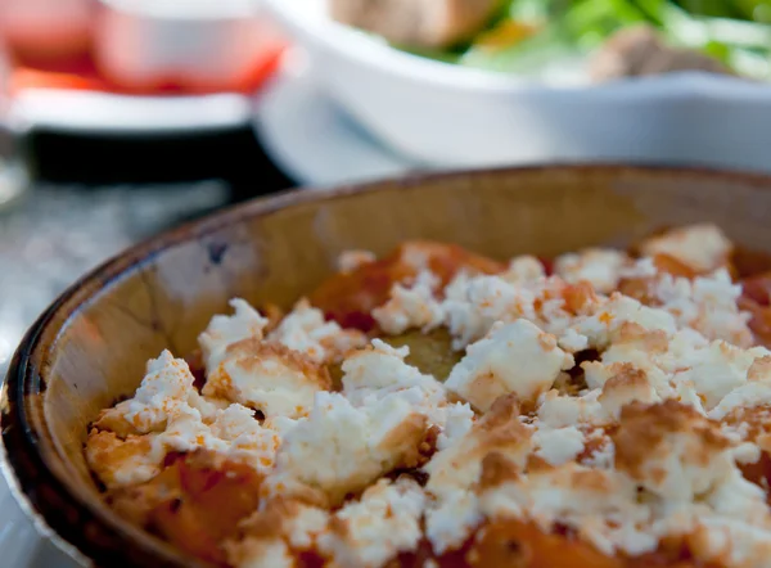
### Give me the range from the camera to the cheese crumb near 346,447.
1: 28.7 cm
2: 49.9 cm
1

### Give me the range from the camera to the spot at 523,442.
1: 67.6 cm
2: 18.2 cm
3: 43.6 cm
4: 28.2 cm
4

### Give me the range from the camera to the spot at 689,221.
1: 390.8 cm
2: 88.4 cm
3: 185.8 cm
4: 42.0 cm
4

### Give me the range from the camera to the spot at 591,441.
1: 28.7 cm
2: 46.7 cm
1

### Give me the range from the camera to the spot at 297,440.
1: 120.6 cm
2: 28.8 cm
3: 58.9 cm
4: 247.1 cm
2

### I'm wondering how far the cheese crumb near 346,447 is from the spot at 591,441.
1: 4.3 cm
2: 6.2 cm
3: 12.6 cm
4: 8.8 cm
1

